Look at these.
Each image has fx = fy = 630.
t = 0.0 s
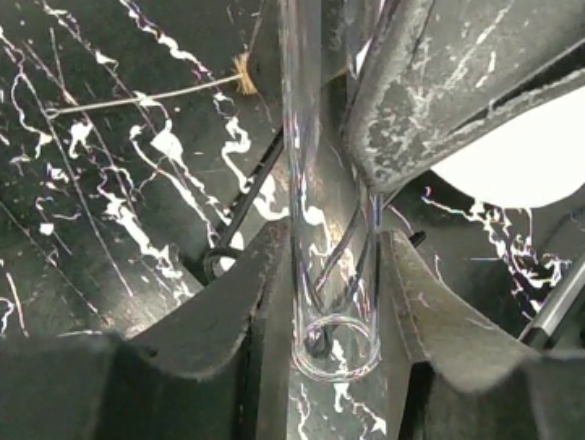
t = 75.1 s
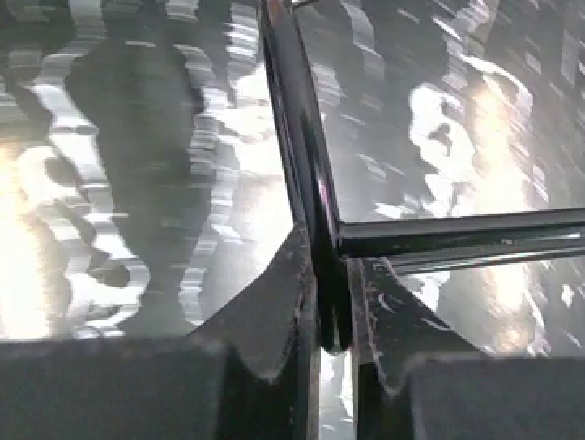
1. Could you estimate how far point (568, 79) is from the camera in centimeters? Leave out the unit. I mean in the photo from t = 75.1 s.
29.6
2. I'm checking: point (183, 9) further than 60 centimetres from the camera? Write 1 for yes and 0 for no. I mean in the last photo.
0
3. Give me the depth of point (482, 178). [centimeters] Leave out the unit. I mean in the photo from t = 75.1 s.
29.6
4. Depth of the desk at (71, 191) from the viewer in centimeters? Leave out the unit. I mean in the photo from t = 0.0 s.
35.2
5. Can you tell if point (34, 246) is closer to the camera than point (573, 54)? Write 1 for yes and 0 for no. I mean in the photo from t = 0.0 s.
0
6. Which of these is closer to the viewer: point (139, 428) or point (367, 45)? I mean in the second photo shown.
point (139, 428)
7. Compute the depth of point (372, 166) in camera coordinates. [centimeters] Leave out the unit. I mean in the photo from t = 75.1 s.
28.4
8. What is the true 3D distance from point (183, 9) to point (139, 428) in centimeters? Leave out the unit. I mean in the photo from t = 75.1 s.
24.3
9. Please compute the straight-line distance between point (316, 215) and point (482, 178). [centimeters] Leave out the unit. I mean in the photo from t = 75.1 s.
19.1
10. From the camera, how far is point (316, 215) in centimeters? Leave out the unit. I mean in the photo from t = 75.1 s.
12.6
